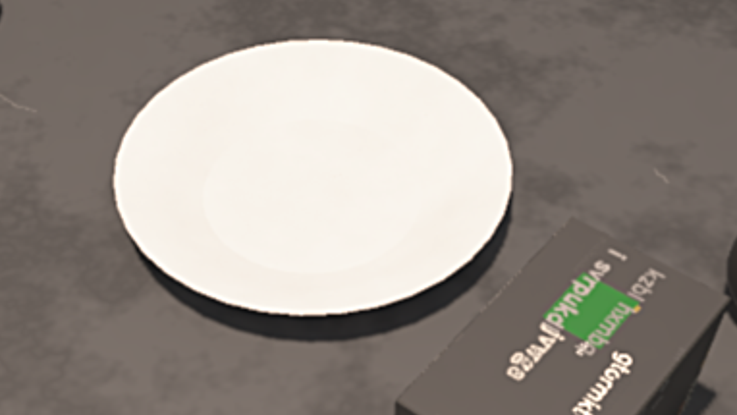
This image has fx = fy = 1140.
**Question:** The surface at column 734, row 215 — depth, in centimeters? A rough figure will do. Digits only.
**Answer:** 58

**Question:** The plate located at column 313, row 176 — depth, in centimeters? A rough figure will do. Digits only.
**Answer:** 59

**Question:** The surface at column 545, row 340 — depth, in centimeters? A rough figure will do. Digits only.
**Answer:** 43

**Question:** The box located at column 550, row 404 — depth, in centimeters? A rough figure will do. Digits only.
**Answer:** 41

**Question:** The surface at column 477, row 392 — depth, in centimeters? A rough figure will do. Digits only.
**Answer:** 41

